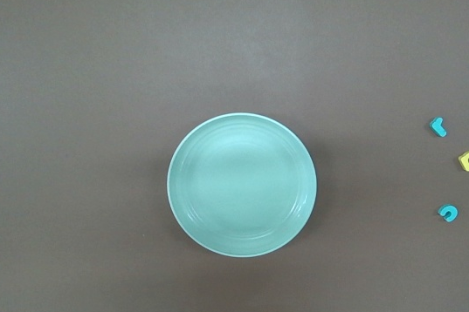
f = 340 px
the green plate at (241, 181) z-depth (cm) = 46.3
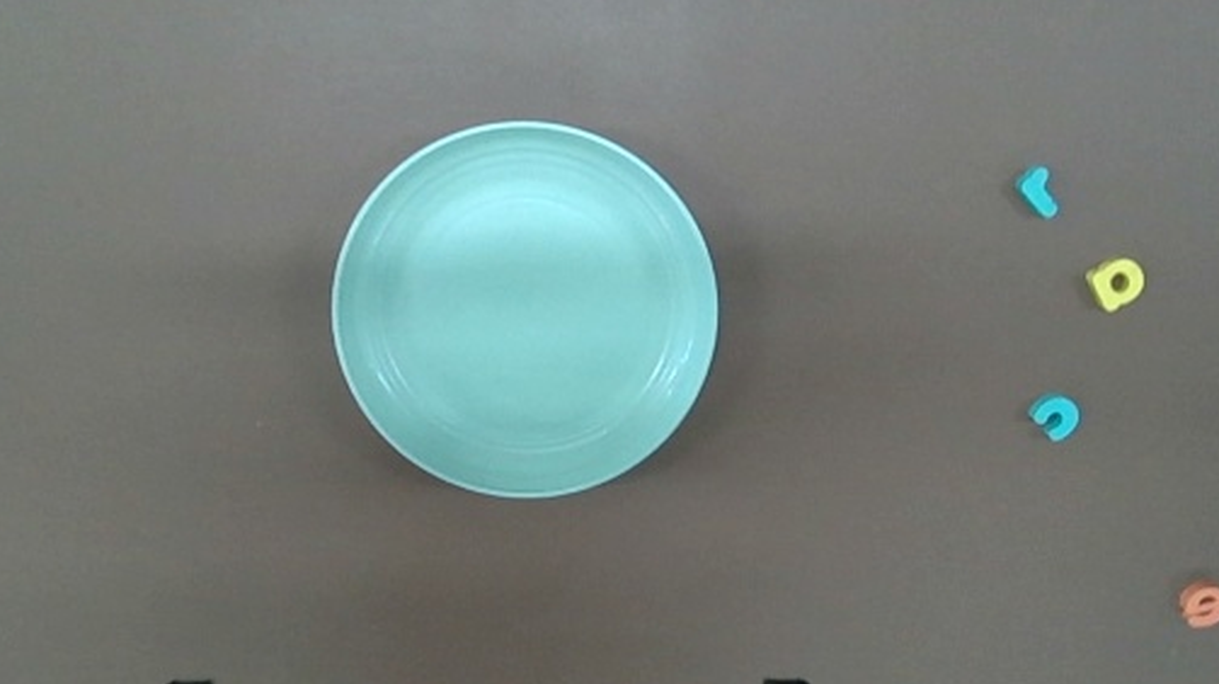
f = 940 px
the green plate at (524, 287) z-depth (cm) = 49.5
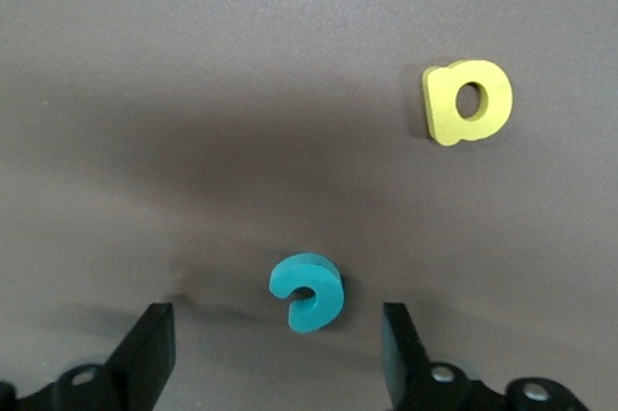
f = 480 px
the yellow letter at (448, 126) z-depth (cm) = 14.2
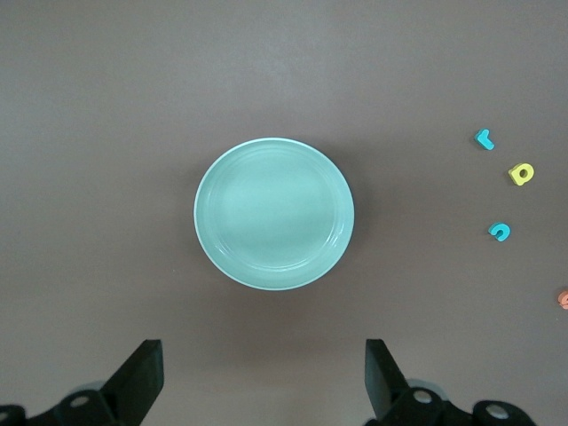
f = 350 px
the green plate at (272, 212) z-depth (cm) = 44.1
